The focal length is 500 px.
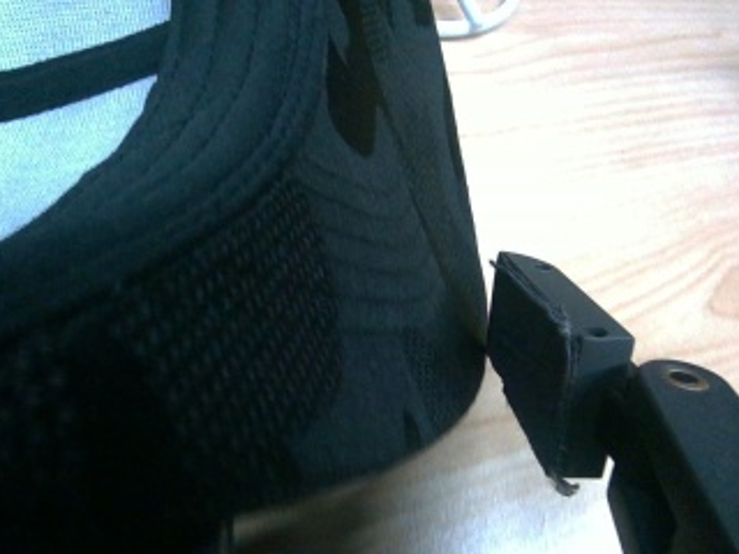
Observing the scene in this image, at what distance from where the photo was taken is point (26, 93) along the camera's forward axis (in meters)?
0.12

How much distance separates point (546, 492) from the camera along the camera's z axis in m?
0.11

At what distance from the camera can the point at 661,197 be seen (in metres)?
0.18

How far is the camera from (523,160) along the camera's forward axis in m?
0.17

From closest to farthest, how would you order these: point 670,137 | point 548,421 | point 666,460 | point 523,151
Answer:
point 666,460 → point 548,421 → point 523,151 → point 670,137

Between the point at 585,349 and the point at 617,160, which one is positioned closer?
the point at 585,349

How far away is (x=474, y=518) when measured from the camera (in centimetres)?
10.2

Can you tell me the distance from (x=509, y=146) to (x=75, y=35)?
5.25 inches

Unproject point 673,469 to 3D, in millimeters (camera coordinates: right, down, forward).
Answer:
(36, 23, 60)

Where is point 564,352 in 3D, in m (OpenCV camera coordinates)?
(0.030, 0.012, 0.079)

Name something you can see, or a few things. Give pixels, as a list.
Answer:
- cap [211, 287]

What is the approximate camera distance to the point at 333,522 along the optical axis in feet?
0.31

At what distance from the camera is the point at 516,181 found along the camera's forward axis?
0.519 ft

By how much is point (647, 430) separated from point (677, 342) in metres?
0.09

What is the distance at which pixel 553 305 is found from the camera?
0.285 feet

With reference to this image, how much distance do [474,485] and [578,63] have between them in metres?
0.18

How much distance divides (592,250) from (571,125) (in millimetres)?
56

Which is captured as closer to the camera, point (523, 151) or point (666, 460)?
point (666, 460)
